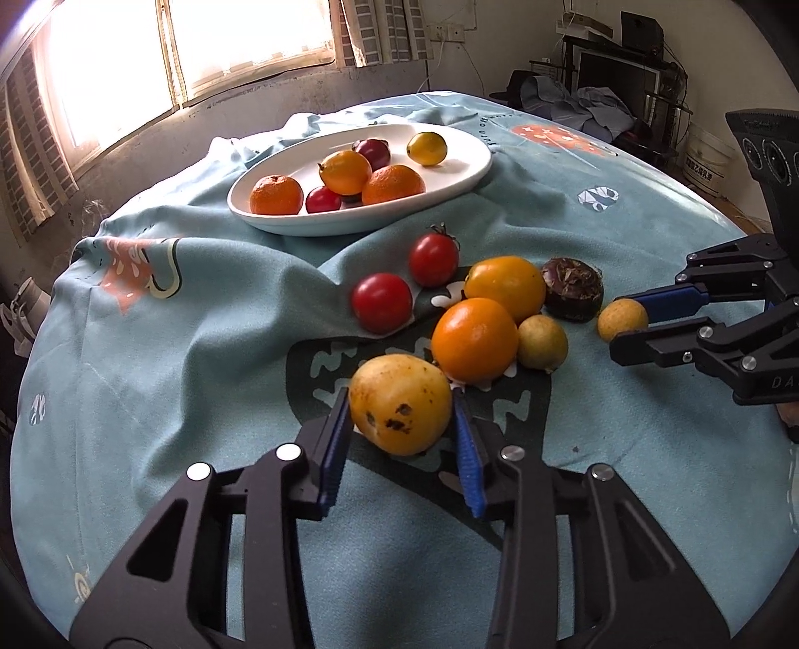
Q: To push the dark wrinkled fruit at x=575, y=291 off the farther of the photo's left and right edges, which side of it do I poke, left or right?
A: right
Q: If the dark red fruit at x=437, y=251 and the dark wrinkled fruit at x=575, y=291 were packed in a box in reverse order from how the photo shows them, which side would the dark red fruit at x=437, y=251 be on, left or right?
A: right
